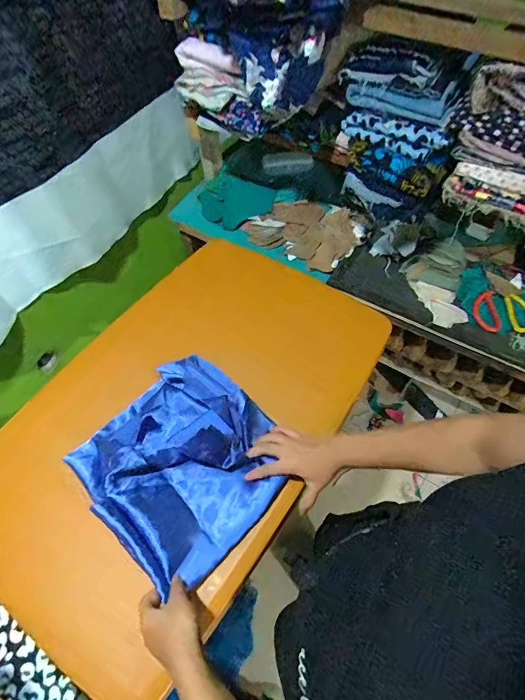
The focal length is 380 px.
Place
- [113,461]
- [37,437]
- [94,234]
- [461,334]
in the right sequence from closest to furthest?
1. [113,461]
2. [37,437]
3. [461,334]
4. [94,234]

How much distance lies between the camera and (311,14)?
599 mm

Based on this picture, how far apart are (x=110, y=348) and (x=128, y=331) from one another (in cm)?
5.3

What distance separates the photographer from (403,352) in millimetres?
1087

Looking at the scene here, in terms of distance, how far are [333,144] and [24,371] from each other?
95.8 centimetres

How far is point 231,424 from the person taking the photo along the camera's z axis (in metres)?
0.611

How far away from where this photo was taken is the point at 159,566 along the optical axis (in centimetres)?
50.6

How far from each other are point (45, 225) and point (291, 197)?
649 millimetres

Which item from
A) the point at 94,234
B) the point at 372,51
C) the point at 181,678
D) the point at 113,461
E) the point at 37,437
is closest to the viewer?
the point at 181,678

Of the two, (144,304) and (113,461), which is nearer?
(113,461)

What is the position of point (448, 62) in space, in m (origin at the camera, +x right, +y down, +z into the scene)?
(0.301, -0.466, 0.619)

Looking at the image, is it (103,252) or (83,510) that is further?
(103,252)

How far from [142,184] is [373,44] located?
0.676 meters

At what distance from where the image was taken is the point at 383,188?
2.404ft

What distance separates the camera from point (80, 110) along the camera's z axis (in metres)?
0.803

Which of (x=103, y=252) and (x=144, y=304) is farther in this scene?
(x=103, y=252)

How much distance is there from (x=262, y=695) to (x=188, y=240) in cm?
128.0

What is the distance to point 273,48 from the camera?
2.236 feet

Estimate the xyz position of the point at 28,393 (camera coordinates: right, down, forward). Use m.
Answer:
(-0.641, 0.119, 1.044)

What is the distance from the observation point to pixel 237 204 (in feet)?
3.613

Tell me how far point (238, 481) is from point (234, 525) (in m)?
0.063

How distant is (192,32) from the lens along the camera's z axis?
0.818m

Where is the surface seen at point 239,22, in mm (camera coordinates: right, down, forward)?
(-40, -552, 644)
